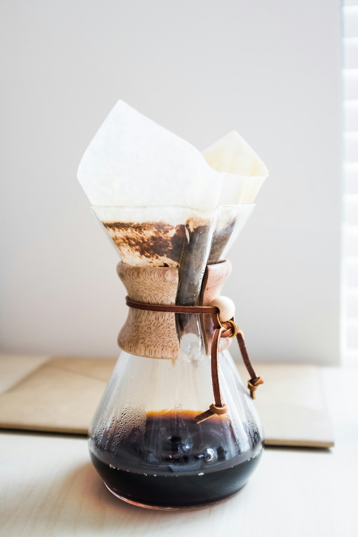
How long is the glass coffee carafe in actual size in inches? Digits only.

9.2

